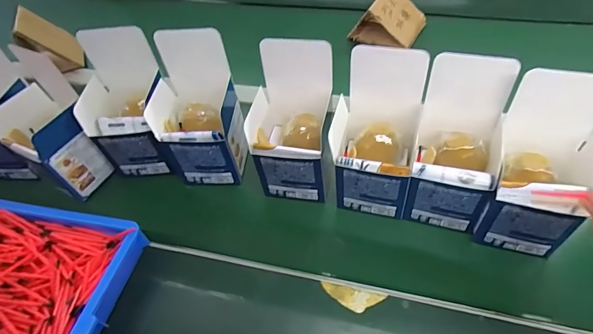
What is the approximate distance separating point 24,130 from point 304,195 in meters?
0.373

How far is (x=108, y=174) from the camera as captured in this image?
1.757ft

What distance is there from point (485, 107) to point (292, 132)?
21.5 cm

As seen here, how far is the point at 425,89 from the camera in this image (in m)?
0.390

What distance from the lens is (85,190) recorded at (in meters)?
0.516

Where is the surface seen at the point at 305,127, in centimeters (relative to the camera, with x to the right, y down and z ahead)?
(1.1, -4.8, 44.1)

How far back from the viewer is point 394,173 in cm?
38.8

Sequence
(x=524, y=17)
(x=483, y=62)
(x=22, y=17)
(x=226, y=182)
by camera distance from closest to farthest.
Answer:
(x=483, y=62)
(x=226, y=182)
(x=22, y=17)
(x=524, y=17)

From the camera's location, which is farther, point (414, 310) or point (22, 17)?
point (22, 17)

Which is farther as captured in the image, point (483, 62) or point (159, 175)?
point (159, 175)

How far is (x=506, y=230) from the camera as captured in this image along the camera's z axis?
387mm

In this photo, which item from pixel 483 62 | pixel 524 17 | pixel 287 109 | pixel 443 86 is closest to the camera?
pixel 483 62

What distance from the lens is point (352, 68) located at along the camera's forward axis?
0.394m

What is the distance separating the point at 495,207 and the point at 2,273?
510 mm

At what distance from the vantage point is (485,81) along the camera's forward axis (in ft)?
1.194

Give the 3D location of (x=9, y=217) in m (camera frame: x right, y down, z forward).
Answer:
(-0.343, 0.059, 0.464)

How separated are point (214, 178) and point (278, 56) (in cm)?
19.4

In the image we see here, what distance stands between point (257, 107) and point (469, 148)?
23.9 cm

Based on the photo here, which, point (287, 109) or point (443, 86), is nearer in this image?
point (443, 86)

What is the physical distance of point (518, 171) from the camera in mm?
373

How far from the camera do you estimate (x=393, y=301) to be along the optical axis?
39.1 centimetres

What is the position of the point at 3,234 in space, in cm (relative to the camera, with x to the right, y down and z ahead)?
(-33.2, 7.5, 44.1)

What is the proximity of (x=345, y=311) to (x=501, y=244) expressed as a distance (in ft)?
0.617
